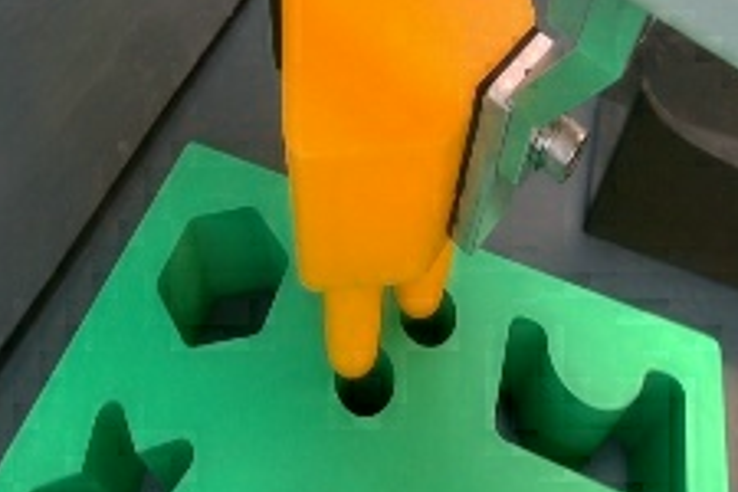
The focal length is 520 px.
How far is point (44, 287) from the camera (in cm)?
26.7
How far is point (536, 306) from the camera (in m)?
0.197
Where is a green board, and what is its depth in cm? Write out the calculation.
Location: (198, 391)
Edges: (44, 393), (719, 393)
Apparent span = 719 − 44 = 675 px
Physical span ≈ 24.2 cm
Distance from the camera = focal length × physical span / apparent span = 520 × 24.2 / 675 = 18.6 cm
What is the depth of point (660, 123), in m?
0.219
